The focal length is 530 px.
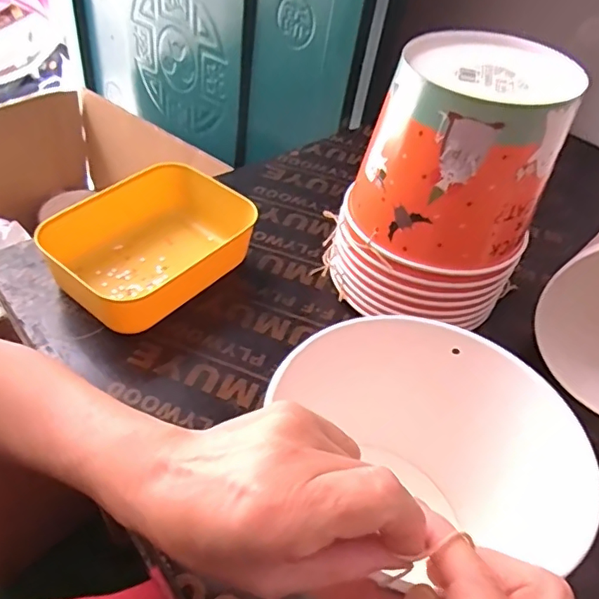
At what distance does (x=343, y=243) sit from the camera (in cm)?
52.0

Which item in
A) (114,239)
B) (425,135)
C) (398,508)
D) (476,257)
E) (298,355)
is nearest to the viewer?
(398,508)

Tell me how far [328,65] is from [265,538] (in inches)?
27.29

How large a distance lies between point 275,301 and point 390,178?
6.20 inches

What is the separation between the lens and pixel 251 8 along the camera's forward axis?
2.636ft

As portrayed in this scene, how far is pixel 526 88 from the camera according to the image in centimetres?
42.9

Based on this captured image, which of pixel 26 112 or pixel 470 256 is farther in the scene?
pixel 26 112

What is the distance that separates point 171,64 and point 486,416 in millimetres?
894

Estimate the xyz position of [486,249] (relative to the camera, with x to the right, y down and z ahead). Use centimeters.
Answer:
(14.7, -3.8, 45.9)

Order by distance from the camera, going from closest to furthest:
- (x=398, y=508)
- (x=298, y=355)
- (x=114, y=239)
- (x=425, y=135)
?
(x=398, y=508) < (x=298, y=355) < (x=425, y=135) < (x=114, y=239)

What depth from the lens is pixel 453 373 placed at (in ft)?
1.140

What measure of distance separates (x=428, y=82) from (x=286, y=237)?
226 millimetres

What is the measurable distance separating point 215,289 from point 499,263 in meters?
0.257

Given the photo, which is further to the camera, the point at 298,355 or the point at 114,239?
the point at 114,239

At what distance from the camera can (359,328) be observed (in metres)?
0.329

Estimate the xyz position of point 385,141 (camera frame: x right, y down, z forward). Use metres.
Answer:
(0.067, -0.126, 0.454)

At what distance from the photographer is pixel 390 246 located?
470mm

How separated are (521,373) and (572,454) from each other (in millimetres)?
56

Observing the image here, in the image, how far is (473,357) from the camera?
0.347 meters

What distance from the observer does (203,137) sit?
1.019m

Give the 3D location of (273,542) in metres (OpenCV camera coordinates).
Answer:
(-0.009, 0.084, 0.179)

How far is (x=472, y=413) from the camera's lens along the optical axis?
0.349 m

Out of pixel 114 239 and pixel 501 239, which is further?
pixel 114 239
